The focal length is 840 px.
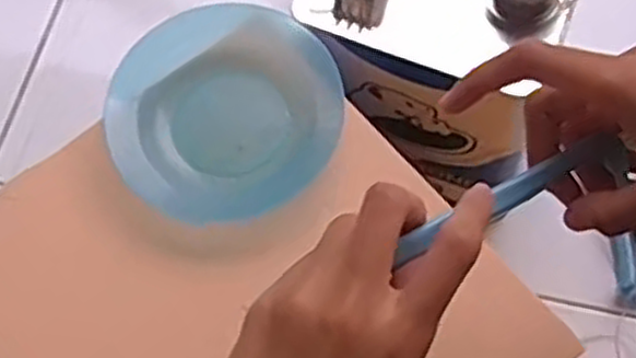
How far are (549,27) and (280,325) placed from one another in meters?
0.309

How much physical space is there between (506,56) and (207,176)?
216mm

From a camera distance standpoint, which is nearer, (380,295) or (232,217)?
(380,295)

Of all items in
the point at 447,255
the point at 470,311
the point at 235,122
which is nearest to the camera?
the point at 447,255

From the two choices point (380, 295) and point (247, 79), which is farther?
point (247, 79)

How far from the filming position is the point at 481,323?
0.439 metres

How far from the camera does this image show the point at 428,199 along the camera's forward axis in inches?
18.42

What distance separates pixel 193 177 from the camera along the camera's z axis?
1.577ft

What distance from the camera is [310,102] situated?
0.491 m

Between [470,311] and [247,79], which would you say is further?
[247,79]

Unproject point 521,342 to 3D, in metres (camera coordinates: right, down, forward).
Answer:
(0.107, 0.085, 0.431)

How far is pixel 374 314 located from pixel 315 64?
9.29 inches

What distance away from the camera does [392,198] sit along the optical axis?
29.3 cm

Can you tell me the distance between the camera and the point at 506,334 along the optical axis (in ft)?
1.425

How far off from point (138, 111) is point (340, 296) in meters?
0.236

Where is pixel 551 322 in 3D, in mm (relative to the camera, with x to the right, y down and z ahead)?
(123, 76, 432)

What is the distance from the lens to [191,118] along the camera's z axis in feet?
1.599

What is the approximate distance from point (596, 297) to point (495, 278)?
267 millimetres

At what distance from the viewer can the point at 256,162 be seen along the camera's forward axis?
1.596ft

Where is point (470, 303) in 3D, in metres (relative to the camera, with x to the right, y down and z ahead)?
(0.082, 0.067, 0.443)

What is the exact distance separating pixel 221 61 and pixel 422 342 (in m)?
0.257

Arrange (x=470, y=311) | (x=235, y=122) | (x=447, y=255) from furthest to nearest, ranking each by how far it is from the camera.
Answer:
1. (x=235, y=122)
2. (x=470, y=311)
3. (x=447, y=255)

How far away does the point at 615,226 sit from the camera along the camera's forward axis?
309mm
